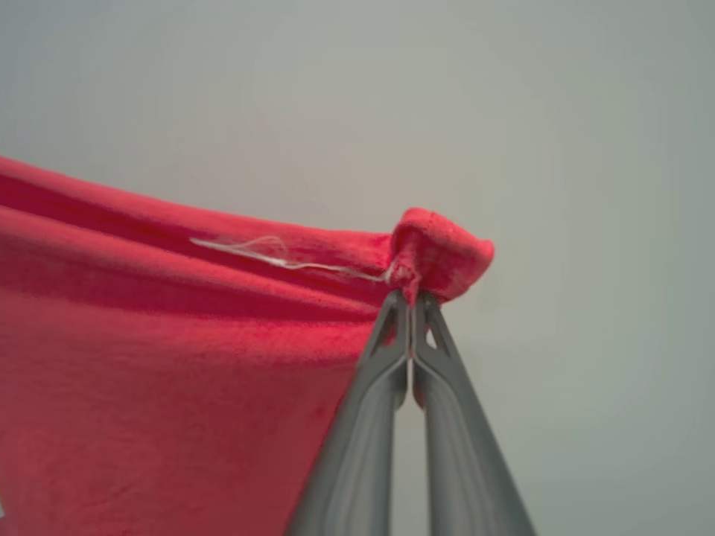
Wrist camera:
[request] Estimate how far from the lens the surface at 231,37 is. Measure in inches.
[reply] The range from the camera to the surface at 231,37 is 12.4 inches.
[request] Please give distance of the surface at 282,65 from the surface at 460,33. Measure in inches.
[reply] The direct distance between the surface at 282,65 and the surface at 460,33 works out to 5.9 inches.
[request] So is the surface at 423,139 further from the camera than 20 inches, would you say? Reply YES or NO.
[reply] NO
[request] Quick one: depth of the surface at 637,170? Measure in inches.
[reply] From the look of it, the surface at 637,170 is 10.7 inches from the camera.
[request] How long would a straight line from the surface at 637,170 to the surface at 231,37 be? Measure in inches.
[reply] Between the surface at 637,170 and the surface at 231,37, the distance is 13.9 inches.
